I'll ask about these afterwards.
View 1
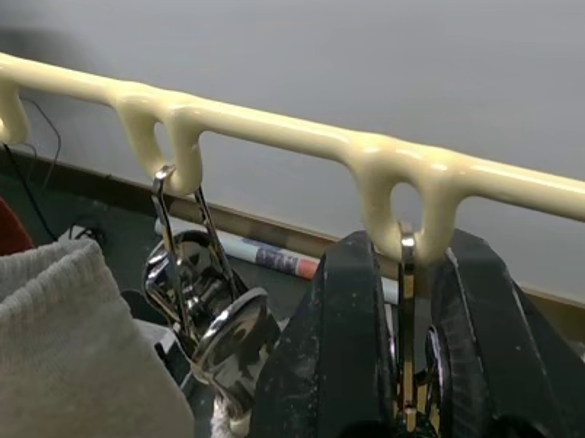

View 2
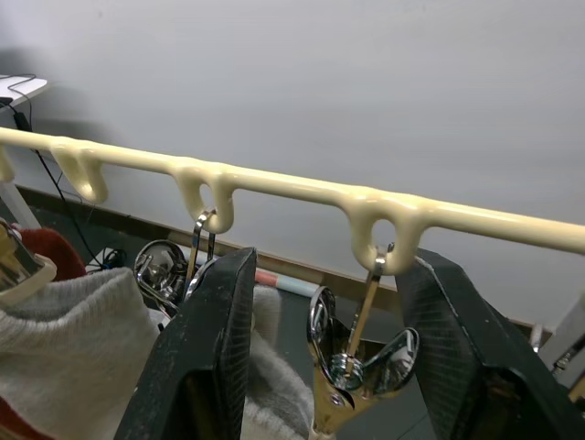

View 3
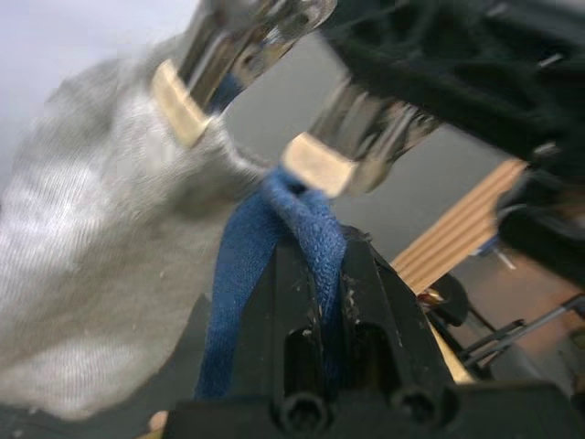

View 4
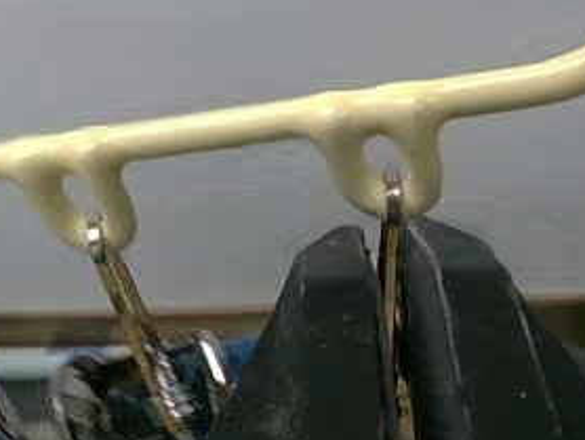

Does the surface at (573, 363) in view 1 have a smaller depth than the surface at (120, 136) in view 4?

Yes.

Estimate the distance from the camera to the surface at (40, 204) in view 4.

Approx. 125 millimeters.

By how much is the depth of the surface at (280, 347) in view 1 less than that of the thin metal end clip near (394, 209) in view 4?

35 millimeters.

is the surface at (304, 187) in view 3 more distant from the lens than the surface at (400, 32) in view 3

Yes.

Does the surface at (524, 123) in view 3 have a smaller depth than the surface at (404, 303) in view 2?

Yes.

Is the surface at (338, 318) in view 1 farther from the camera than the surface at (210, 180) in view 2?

No.

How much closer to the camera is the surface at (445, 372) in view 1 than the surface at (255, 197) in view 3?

30 millimeters.

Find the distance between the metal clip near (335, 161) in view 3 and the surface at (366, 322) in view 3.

Approx. 40 millimeters.

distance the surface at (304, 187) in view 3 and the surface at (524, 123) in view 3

Approx. 51 millimeters.

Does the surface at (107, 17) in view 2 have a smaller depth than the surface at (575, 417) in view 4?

No.

